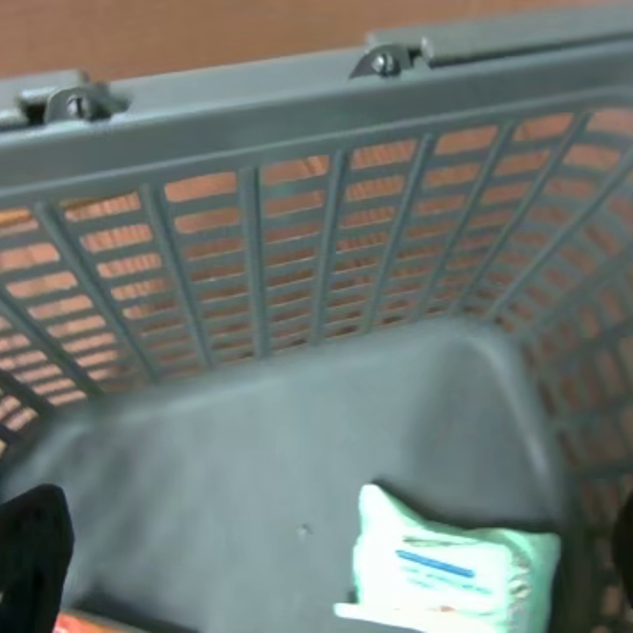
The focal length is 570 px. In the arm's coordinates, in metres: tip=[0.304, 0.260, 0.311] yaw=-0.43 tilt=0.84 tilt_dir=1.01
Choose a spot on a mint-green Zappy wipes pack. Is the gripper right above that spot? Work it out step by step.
Mint-green Zappy wipes pack: at (447, 579)
Where the gripper would land: (270, 537)
Error right in the picture ~ 0.104 m
Error up in the picture ~ -0.023 m
Picture right, in the arm's axes = (cos(yaw), sin(yaw)) = (cos(-0.43), sin(-0.43)) = (0.909, -0.417)
Picture up, in the arm's axes = (-sin(yaw), cos(yaw)) = (0.417, 0.909)
Move = error right * picture right + error up * picture up = 0.104 * (0.909, -0.417) + (-0.023) * (0.417, 0.909) = (0.085, -0.064) m
Target = tip + move = (0.304, 0.260) + (0.085, -0.064) = (0.389, 0.196) m
Length of the move = sqrt(0.085**2 + (-0.064)**2) = 0.106 m
Lined up (within 0.02 m)? 0.106 >= 0.02, so no
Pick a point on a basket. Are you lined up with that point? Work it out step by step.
Basket: at (584, 185)
Where the gripper would land: (270, 537)
Error right in the picture ~ 0.143 m
Error up in the picture ~ 0.166 m
Picture right, in the arm's axes = (cos(yaw), sin(yaw)) = (cos(-0.43), sin(-0.43)) = (0.909, -0.417)
Picture up, in the arm's axes = (-sin(yaw), cos(yaw)) = (0.417, 0.909)
Move = error right * picture right + error up * picture up = 0.143 * (0.909, -0.417) + 0.166 * (0.417, 0.909) = (0.199, 0.091) m
Target = tip + move = (0.304, 0.260) + (0.199, 0.091) = (0.503, 0.351) m
Length of the move = sqrt(0.199**2 + 0.091**2) = 0.219 m
Lined up (within 0.02 m)? 0.219 >= 0.02, so no
